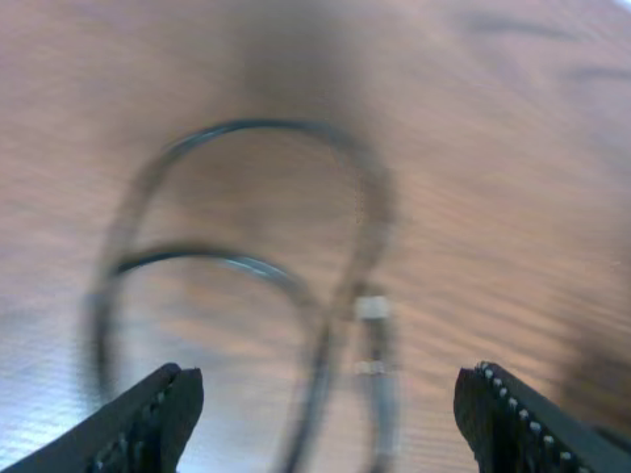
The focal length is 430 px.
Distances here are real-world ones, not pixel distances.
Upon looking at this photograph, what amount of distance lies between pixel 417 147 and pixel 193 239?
141 mm

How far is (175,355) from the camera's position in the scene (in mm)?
205

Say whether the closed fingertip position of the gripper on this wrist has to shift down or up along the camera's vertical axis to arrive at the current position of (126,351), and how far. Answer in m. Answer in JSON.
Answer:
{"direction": "down", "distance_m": 0.019}

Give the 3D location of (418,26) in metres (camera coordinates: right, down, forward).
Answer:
(0.065, -0.132, 0.266)

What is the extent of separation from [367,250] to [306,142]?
0.07m

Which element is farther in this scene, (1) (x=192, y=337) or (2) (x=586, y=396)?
(2) (x=586, y=396)

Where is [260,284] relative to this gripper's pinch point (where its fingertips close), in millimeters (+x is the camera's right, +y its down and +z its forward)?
(-30, -9, 125)

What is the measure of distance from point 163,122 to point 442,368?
20.4 centimetres

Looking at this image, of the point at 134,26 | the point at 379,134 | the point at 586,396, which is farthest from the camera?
the point at 586,396

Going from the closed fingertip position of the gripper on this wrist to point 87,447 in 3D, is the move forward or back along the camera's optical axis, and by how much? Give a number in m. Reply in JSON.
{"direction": "back", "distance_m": 0.036}

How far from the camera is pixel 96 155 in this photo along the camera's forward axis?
202mm

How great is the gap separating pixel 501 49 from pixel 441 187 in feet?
0.37

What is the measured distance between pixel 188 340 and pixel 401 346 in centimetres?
11.6

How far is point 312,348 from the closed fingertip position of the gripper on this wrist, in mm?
133

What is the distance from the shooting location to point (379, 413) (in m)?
0.23

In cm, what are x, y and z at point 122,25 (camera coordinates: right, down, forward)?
(-9.4, -10.3, 21.1)

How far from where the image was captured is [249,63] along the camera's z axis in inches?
9.03

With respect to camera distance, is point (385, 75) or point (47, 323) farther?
point (385, 75)

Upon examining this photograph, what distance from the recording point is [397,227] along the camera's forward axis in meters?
0.25

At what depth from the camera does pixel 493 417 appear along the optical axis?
80 millimetres

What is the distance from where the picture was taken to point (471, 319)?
0.845ft

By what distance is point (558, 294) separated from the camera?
28.1 cm

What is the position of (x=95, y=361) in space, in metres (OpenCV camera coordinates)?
(-0.099, 0.056, 0.194)

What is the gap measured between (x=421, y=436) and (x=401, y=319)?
68 mm

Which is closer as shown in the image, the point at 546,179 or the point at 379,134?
the point at 379,134

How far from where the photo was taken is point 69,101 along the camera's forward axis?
0.20 metres

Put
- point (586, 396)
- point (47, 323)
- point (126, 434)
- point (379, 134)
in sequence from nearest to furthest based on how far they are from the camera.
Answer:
point (126, 434)
point (47, 323)
point (379, 134)
point (586, 396)
